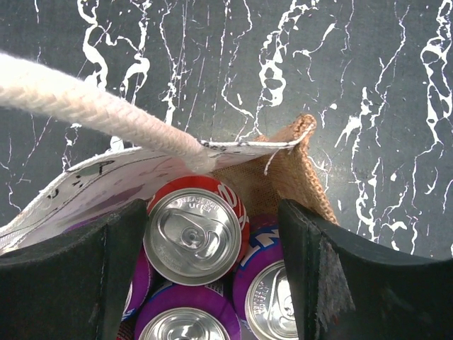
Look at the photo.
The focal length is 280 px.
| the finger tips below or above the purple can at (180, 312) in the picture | above |
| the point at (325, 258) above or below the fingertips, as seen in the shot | below |
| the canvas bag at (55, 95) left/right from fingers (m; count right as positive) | -0.027 |
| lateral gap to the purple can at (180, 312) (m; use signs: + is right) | -0.019 |
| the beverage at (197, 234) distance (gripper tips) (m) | 0.018 |
